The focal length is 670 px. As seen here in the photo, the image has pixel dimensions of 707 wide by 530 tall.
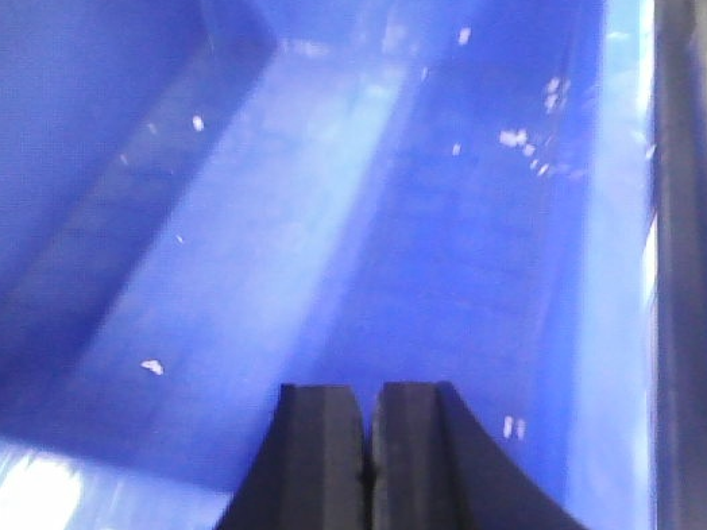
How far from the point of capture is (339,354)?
1.254ft

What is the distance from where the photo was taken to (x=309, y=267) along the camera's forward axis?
1.396 feet

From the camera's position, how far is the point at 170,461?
347mm

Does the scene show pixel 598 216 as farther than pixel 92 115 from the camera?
No

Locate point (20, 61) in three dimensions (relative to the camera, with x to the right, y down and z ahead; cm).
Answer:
(-19.5, -12.0, 39.8)

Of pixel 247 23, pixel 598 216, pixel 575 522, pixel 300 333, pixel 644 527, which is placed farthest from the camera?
pixel 247 23

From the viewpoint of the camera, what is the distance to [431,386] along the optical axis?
4.35 inches

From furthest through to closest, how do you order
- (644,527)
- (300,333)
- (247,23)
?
(247,23) > (300,333) > (644,527)

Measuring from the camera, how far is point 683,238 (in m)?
0.434

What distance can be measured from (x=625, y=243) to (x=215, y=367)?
9.88 inches

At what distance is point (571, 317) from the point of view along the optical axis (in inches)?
8.04

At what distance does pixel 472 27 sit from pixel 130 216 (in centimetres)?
30.4

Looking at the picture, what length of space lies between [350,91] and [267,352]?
256 millimetres

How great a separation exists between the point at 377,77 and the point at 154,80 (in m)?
0.179

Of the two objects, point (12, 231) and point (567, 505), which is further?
point (12, 231)

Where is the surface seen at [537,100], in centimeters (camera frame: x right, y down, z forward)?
(14.5, -13.0, 52.2)

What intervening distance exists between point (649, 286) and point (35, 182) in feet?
1.229

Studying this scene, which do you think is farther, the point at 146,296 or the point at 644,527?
the point at 146,296

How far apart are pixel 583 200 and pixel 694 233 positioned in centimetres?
26.3

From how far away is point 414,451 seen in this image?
93 mm

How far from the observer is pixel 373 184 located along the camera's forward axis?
1.553 ft

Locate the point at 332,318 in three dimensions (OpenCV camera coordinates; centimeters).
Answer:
(-1.2, 3.2, 39.8)

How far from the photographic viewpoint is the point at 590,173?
22.5 cm
